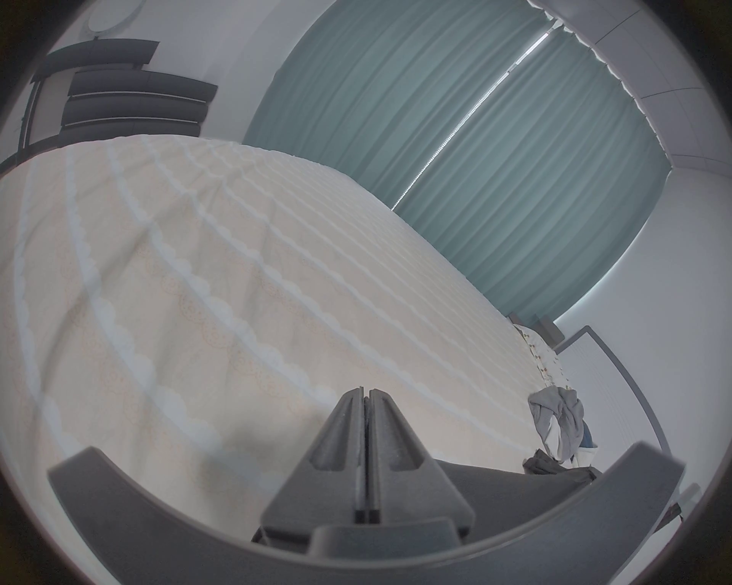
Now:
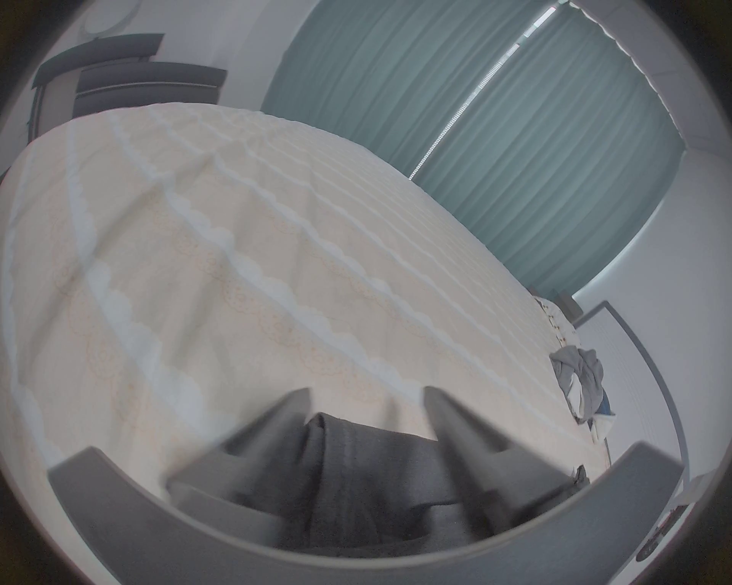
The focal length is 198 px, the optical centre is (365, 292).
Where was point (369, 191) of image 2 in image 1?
[337, 242]
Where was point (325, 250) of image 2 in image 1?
[261, 358]
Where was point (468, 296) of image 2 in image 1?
[439, 366]
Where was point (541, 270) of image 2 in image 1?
[524, 297]
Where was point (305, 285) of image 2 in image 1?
[234, 417]
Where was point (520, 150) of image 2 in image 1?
[505, 179]
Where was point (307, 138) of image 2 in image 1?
[279, 173]
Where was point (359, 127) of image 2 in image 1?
[345, 151]
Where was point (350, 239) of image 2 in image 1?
[296, 332]
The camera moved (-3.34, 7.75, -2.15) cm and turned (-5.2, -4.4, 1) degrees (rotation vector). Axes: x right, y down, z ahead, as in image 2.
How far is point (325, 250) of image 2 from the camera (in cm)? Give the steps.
Same point in image 1: (261, 358)
Lens distortion: too large to triangulate
Depth by eye: about 17.1 cm
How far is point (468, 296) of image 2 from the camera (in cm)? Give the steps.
Same point in image 1: (439, 366)
Lens distortion: too large to triangulate
Depth by eye: about 29.8 cm
